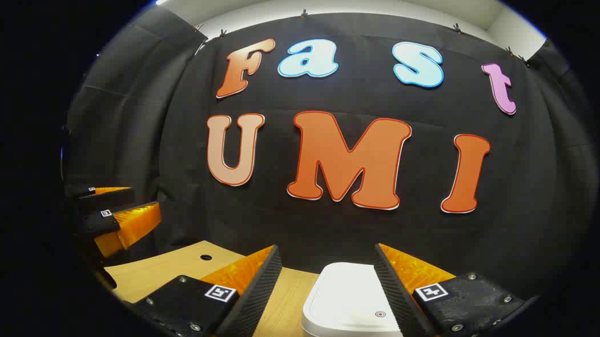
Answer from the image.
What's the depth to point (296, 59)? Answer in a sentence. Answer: Measured from the camera, point (296, 59) is 582 mm away.
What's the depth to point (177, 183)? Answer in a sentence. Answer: Measured from the camera, point (177, 183) is 727 mm away.
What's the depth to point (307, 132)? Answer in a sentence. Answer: Measured from the camera, point (307, 132) is 570 mm away.
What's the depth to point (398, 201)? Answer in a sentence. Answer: Measured from the camera, point (398, 201) is 506 mm away.
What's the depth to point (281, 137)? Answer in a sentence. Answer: Measured from the camera, point (281, 137) is 607 mm away.
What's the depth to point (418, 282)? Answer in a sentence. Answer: Measured from the camera, point (418, 282) is 69 mm away.
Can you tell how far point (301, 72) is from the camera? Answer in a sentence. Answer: The distance from the camera to point (301, 72) comes out to 576 mm.
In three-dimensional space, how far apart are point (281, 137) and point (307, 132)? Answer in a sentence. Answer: Measured point to point, point (281, 137) and point (307, 132) are 97 mm apart.
